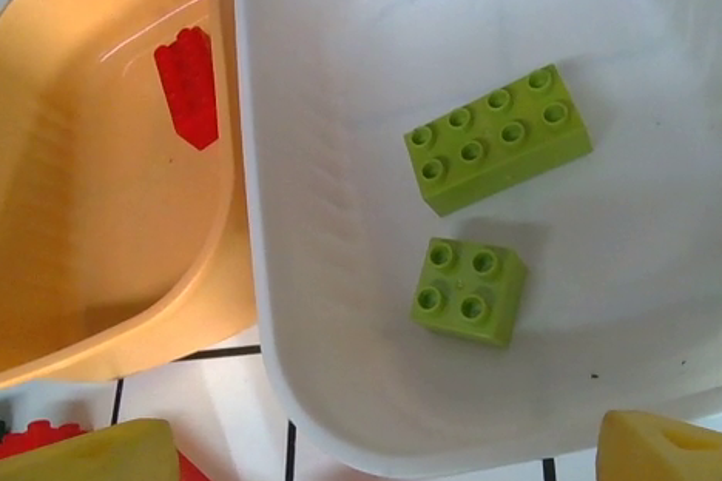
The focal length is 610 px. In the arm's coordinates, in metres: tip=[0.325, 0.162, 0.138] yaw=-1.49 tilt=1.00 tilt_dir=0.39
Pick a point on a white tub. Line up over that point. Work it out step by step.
White tub: pixel (386, 2)
Spot straight below the gripper: (499, 476)
Offset right in the image ≈ -0.045 m
Offset up in the image ≈ 0.221 m
Image right, in the arm's axes = (cos(yaw), sin(yaw)) = (cos(-1.49), sin(-1.49)) = (0.081, -0.997)
Image up, in the arm's axes = (-sin(yaw), cos(yaw)) = (0.997, 0.081)
Move = offset right × image right + offset up × image up = -0.045 × (0.081, -0.997) + 0.221 × (0.997, 0.081) = (0.217, 0.063) m
Goal = tip + move = (0.325, 0.162) + (0.217, 0.063) = (0.542, 0.225) m
Distance to move = √(0.217² + 0.063²) = 0.226 m
Lined up before the move (within 0.02 m)? 0.226 ≥ 0.02, so no
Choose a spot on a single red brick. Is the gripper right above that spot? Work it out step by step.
Single red brick: pixel (188, 87)
Spot straight below the gripper: (499, 476)
Offset right in the image ≈ -0.150 m
Offset up in the image ≈ 0.195 m
Image right, in the arm's axes = (cos(yaw), sin(yaw)) = (cos(-1.49), sin(-1.49)) = (0.081, -0.997)
Image up, in the arm's axes = (-sin(yaw), cos(yaw)) = (0.997, 0.081)
Move = offset right × image right + offset up × image up = -0.150 × (0.081, -0.997) + 0.195 × (0.997, 0.081) = (0.182, 0.165) m
Goal = tip + move = (0.325, 0.162) + (0.182, 0.165) = (0.507, 0.327) m
Distance to move = √(0.182² + 0.165²) = 0.246 m
Lined up (within 0.02 m)? 0.246 ≥ 0.02, so no
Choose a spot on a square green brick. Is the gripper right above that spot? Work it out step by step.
Square green brick: pixel (468, 292)
Spot straight below the gripper: (499, 476)
Offset right in the image ≈ -0.015 m
Offset up in the image ≈ 0.061 m
Image right, in the arm's axes = (cos(yaw), sin(yaw)) = (cos(-1.49), sin(-1.49)) = (0.081, -0.997)
Image up, in the arm's axes = (-sin(yaw), cos(yaw)) = (0.997, 0.081)
Move = offset right × image right + offset up × image up = -0.015 × (0.081, -0.997) + 0.061 × (0.997, 0.081) = (0.060, 0.020) m
Goal = tip + move = (0.325, 0.162) + (0.060, 0.020) = (0.385, 0.182) m
Distance to move = √(0.060² + 0.020²) = 0.063 m
Lined up (within 0.02 m)? 0.063 ≥ 0.02, so no
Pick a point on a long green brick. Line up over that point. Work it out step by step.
Long green brick: pixel (499, 137)
Spot straight below the gripper: (499, 476)
Offset right in the image ≈ 0.003 m
Offset up in the image ≈ 0.116 m
Image right, in the arm's axes = (cos(yaw), sin(yaw)) = (cos(-1.49), sin(-1.49)) = (0.081, -0.997)
Image up, in the arm's axes = (-sin(yaw), cos(yaw)) = (0.997, 0.081)
Move = offset right × image right + offset up × image up = 0.003 × (0.081, -0.997) + 0.116 × (0.997, 0.081) = (0.116, 0.006) m
Goal = tip + move = (0.325, 0.162) + (0.116, 0.006) = (0.441, 0.168) m
Distance to move = √(0.116² + 0.006²) = 0.116 m
Lined up before the move (within 0.02 m)? 0.116 ≥ 0.02, so no
